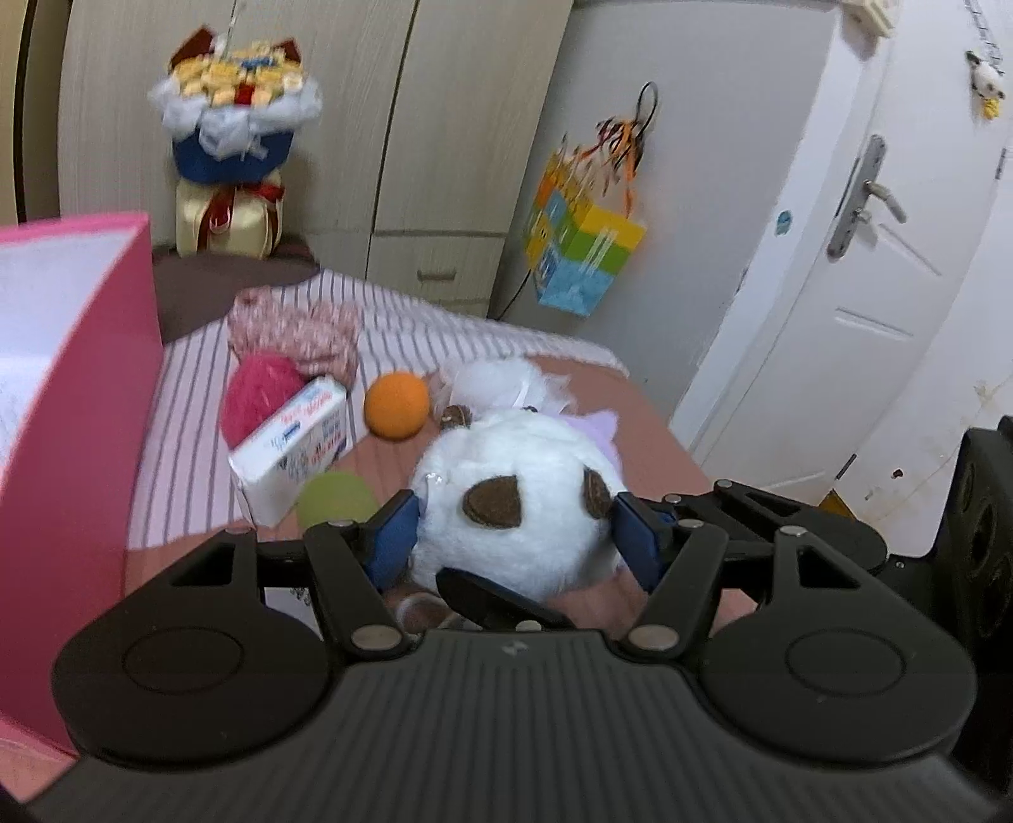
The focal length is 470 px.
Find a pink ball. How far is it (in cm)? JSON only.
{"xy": [263, 393], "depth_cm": 22.7}
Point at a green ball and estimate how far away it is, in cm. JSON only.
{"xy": [336, 501], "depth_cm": 19.8}
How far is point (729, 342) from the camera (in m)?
0.647
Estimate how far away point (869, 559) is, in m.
0.123
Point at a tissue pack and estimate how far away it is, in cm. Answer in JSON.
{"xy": [295, 447], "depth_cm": 21.3}
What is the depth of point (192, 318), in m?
0.322
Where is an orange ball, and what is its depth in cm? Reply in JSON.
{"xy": [397, 406], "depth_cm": 27.5}
